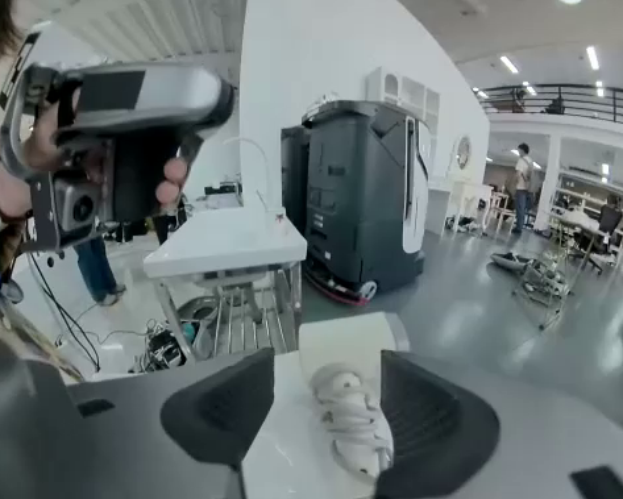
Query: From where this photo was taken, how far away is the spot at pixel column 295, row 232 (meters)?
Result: 0.679
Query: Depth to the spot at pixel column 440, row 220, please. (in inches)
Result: 85.3
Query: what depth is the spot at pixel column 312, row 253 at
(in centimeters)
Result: 123.7
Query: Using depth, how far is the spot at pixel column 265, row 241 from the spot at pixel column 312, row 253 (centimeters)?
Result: 65.8
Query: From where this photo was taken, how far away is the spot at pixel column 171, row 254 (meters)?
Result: 0.508
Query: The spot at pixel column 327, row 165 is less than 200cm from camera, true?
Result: Yes.
